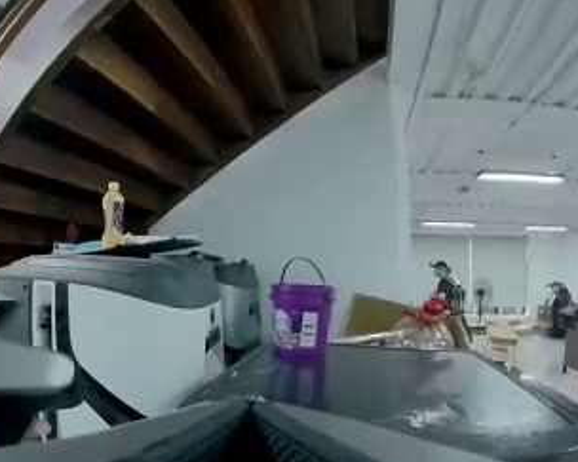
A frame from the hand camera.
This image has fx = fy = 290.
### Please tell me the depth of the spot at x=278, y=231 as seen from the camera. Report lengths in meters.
1.813 m

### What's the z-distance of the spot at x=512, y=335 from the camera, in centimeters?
380.9 cm

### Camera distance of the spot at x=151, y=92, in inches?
45.8 in

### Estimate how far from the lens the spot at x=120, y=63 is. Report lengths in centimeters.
96.2 cm

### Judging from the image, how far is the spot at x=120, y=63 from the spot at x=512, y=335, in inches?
218.3 in

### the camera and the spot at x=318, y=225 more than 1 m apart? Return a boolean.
true

